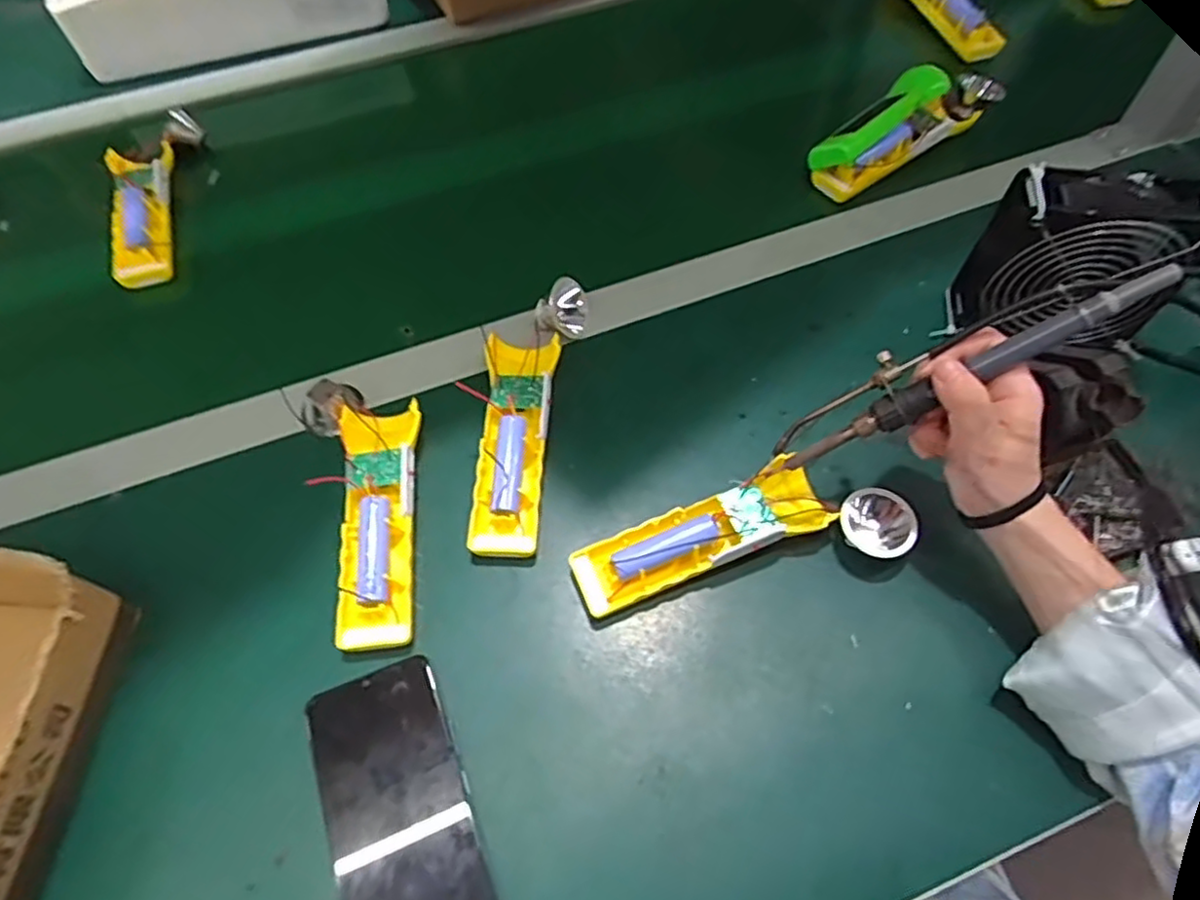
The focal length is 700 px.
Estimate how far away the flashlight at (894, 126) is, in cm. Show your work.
Edge pixels: (811, 184), (991, 77)
True span parallel to the image plane ≈ 18.9 cm
Span in pixels = √((991 − 811)² + (184 − 77)²) = 209 px
Depth = focal length × true span ÷ span in pixels = 700 × 18.9 ÷ 209 = 63.3 cm
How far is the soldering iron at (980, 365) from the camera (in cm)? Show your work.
Edge pixels: (781, 466), (1185, 272)
True span parallel to the image plane ≈ 24.0 cm
Span in pixels = √((1185 − 781)² + (466 − 272)²) = 448 px
Depth = focal length × true span ÷ span in pixels = 700 × 24.0 ÷ 448 = 37.5 cm
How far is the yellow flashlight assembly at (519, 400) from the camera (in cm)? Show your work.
Edge pixels: (560, 277), (500, 558)
True span parallel to the image plane ≈ 19.8 cm
Span in pixels = √((560 − 500)² + (558 − 277)²) = 287 px
Depth = focal length × true span ÷ span in pixels = 700 × 19.8 ÷ 287 = 48.3 cm
